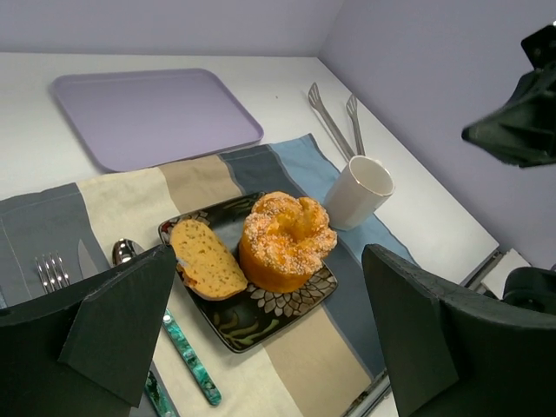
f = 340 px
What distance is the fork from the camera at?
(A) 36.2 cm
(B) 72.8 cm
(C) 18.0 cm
(A) 36.2 cm
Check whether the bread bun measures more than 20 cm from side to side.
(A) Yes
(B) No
(B) No
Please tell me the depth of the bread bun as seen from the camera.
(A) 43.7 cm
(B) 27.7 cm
(A) 43.7 cm
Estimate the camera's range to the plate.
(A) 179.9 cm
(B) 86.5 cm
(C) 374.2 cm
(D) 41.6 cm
(D) 41.6 cm
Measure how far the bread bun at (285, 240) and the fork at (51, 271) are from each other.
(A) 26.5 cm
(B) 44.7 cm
(A) 26.5 cm
